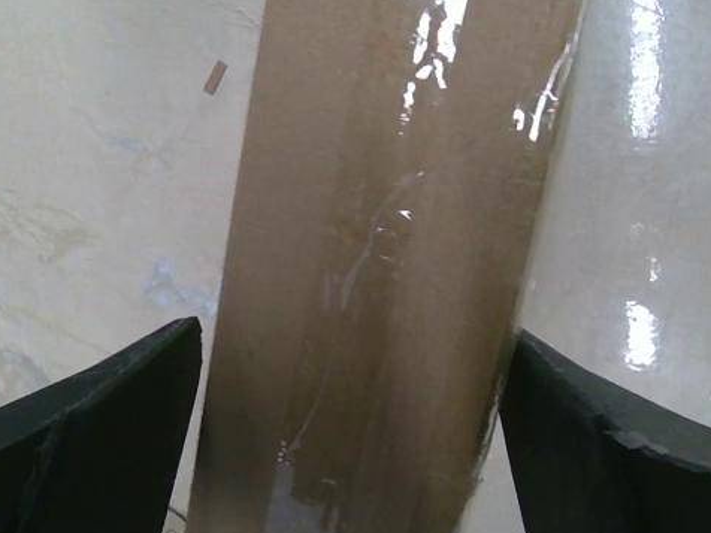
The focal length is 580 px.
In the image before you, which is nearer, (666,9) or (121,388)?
(121,388)

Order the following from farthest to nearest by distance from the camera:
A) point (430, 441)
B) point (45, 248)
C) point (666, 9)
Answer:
point (45, 248)
point (666, 9)
point (430, 441)

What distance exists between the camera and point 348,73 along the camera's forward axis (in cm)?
11.5

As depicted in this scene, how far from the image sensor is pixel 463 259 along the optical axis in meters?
0.12

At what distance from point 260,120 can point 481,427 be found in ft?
0.26

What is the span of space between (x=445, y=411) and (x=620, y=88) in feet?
0.71

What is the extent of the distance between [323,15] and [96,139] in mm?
249

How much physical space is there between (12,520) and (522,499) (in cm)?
9.2

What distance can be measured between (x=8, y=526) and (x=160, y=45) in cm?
28.3

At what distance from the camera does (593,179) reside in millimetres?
282

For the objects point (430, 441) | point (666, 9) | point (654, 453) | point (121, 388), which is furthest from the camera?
point (666, 9)

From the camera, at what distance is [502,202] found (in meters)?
0.11

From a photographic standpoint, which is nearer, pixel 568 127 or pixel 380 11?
pixel 380 11

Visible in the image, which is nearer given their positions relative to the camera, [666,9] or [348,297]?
[348,297]

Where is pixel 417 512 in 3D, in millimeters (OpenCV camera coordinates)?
(14, 54, 130)

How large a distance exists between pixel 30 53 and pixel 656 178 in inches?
13.25

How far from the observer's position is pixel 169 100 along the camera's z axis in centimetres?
31.0

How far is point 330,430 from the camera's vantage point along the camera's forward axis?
0.426 feet

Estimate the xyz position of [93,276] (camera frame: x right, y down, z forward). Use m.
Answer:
(-0.150, 0.006, 0.337)

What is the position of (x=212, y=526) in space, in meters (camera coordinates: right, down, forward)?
(-0.034, 0.062, 0.144)

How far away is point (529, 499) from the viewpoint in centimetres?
11.8

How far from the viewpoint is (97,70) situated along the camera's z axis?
0.31 meters

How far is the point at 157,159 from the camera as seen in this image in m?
0.32
